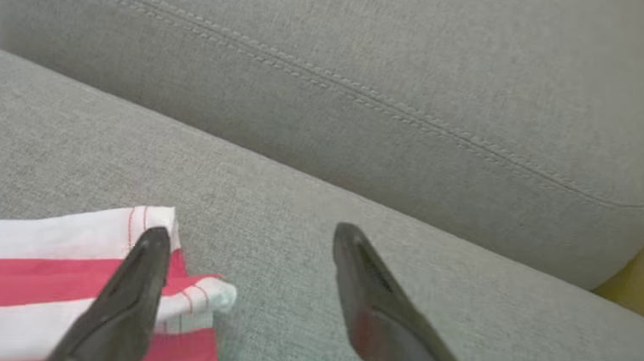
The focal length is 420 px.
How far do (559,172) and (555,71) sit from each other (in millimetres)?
71

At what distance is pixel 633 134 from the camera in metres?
0.337

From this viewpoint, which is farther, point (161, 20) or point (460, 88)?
point (460, 88)

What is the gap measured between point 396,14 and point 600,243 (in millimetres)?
219

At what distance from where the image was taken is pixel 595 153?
1.060 feet

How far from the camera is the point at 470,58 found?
30.6cm

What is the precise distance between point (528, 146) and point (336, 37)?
147 millimetres

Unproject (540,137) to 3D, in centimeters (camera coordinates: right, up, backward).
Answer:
(14.4, 2.8, -31.2)

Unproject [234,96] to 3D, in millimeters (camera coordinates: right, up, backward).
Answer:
(-58, 56, -277)

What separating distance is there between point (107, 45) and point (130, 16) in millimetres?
25

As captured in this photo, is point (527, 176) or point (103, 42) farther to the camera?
point (527, 176)

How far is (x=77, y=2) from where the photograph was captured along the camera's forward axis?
0.252 meters

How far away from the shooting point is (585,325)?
21.2 cm

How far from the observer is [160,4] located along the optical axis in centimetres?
26.3

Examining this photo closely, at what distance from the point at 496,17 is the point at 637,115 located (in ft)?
0.417

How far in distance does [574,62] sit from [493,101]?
0.258 feet

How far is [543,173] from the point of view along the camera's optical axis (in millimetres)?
312

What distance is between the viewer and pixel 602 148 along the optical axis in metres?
0.325

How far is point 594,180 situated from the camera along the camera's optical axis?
32.3 centimetres

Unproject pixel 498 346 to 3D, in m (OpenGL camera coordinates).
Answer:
(0.072, -0.069, -0.184)
